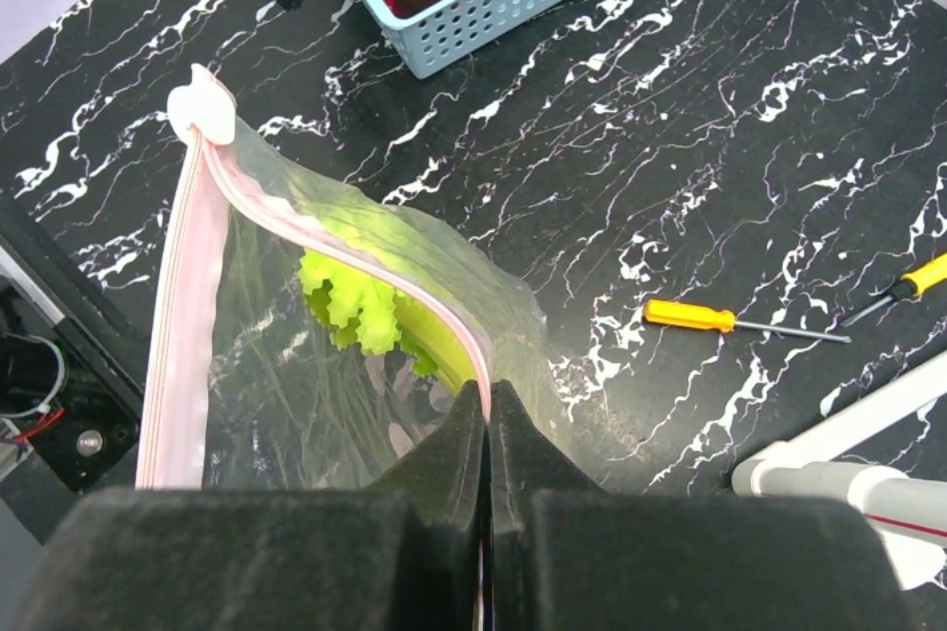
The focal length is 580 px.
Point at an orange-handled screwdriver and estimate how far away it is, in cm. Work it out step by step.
Pixel: (671, 314)
Edges: (644, 309), (850, 339)
Size in the image = √((850 - 644)² + (339 - 309)²) = 208 px
Real size ≈ 16.6 cm
Depth = focal length · real size / size in the image = 580 · 16.6 / 208 = 46.3 cm
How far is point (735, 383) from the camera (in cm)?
45.1
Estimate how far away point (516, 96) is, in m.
0.516
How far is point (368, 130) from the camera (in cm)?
51.4
